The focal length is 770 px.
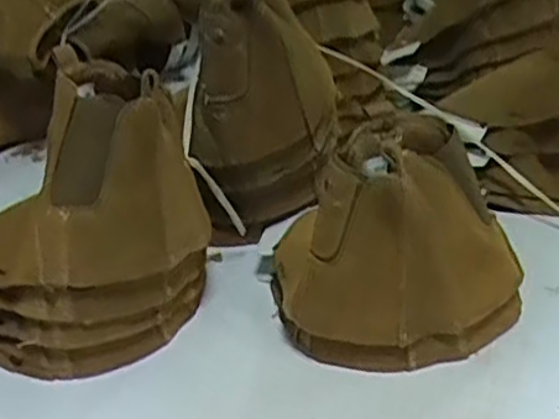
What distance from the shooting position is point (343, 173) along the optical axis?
505mm

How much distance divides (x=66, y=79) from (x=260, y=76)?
0.159 m

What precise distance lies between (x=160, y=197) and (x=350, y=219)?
0.460ft

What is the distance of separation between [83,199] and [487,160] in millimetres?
384

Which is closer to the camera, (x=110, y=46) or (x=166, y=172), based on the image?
(x=166, y=172)

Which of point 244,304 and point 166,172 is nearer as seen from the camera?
point 166,172

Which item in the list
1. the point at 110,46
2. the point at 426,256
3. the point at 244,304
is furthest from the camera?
the point at 110,46

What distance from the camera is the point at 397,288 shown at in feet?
1.701

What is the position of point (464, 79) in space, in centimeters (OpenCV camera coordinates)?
(21.6, -15.2, 89.1)

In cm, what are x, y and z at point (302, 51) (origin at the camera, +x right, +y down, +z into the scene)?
(1.9, -13.3, 64.8)

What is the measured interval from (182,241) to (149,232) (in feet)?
0.099

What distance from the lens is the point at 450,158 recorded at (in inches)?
20.32

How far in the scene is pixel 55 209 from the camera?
540 mm

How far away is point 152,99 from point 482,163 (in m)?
0.345

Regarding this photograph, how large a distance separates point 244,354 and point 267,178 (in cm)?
16.1

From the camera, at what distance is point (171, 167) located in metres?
0.566

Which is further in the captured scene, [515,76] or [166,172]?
[515,76]

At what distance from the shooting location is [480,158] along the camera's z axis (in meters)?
0.739

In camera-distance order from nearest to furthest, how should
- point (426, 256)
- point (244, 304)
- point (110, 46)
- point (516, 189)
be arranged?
1. point (426, 256)
2. point (244, 304)
3. point (516, 189)
4. point (110, 46)

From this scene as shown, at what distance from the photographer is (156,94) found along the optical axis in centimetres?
53.8

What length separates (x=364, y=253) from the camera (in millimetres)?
510

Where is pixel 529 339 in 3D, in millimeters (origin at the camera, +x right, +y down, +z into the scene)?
(190, 98, 576)

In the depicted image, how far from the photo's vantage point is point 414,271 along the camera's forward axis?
1.687 ft
